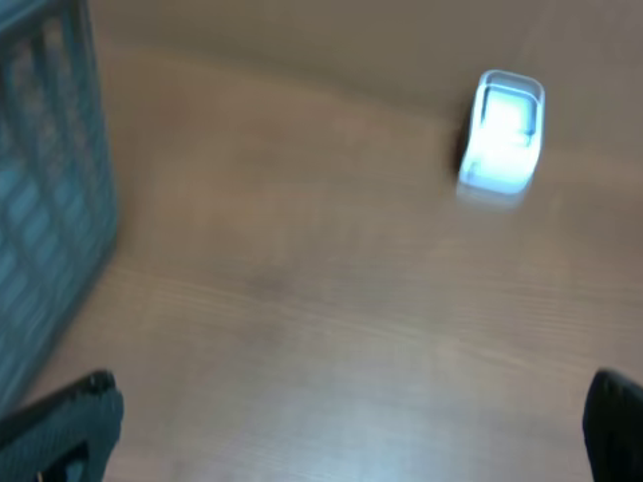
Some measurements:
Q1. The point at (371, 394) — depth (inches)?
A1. ~15.3in

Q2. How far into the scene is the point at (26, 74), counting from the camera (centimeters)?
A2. ~23.3cm

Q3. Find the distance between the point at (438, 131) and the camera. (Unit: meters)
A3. ~0.654m

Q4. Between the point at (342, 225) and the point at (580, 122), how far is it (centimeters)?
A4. ~40.7cm

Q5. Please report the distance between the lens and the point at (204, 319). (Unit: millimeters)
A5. ~412mm

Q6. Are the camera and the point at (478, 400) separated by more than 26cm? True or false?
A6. True

